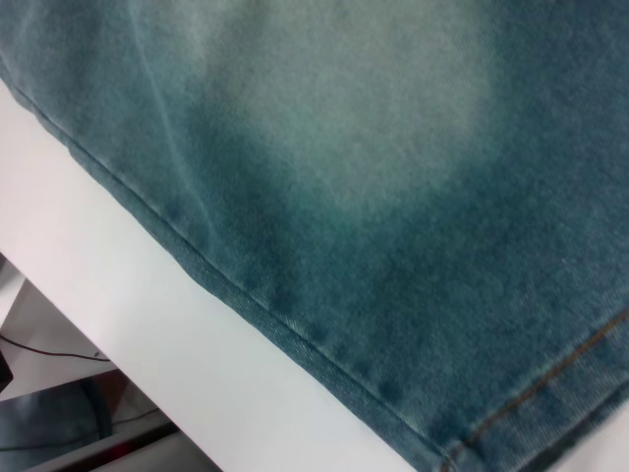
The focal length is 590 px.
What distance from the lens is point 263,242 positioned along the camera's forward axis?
0.237m

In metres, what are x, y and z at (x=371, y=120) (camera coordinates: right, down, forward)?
(0.018, -0.043, 0.216)

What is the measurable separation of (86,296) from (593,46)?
0.793 feet

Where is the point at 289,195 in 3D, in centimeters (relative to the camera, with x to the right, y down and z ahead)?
(-1.2, -1.7, 23.3)

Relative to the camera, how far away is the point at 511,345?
19.5 cm

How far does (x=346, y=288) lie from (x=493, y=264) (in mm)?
55

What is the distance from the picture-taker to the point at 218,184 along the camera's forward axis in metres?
0.246

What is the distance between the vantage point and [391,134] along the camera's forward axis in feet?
0.696

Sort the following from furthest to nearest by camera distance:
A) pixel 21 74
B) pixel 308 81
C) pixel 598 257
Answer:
pixel 21 74 > pixel 308 81 > pixel 598 257

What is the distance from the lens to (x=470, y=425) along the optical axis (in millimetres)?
202

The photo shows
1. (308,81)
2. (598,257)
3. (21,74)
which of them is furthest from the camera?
(21,74)

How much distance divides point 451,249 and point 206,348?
0.117 metres

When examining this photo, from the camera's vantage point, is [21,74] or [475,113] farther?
[21,74]

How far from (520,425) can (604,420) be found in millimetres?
25

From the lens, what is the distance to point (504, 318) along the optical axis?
195 mm

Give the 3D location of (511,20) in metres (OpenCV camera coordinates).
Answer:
(0.061, -0.070, 0.192)

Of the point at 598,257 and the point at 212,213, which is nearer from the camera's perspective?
the point at 598,257

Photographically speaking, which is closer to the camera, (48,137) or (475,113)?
(475,113)

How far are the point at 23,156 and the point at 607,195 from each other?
0.276 m

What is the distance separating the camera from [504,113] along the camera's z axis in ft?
0.637

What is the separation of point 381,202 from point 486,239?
0.039 m

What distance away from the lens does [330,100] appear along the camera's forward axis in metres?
0.223

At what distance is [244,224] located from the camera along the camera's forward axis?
24.1 cm
